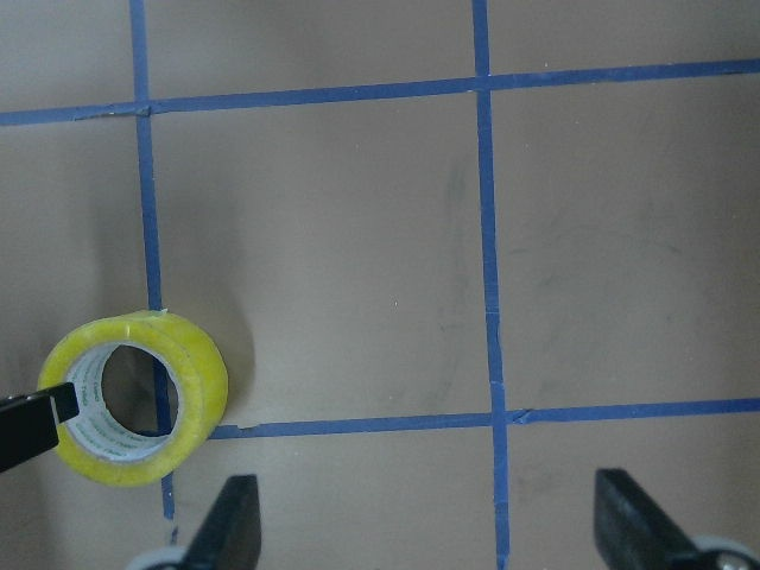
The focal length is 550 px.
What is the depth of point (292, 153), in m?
0.39
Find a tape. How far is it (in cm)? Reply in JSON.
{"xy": [109, 454], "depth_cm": 36.9}
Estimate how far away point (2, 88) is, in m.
0.40
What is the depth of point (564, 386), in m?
0.40
